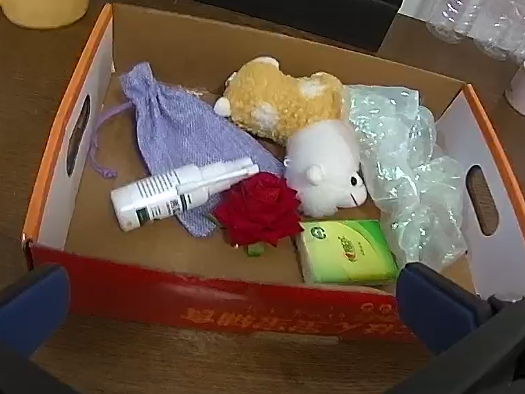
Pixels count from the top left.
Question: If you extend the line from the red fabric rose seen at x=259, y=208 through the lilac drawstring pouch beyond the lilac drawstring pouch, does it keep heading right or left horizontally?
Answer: left

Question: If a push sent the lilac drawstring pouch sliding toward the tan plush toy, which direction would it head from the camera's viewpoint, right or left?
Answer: right

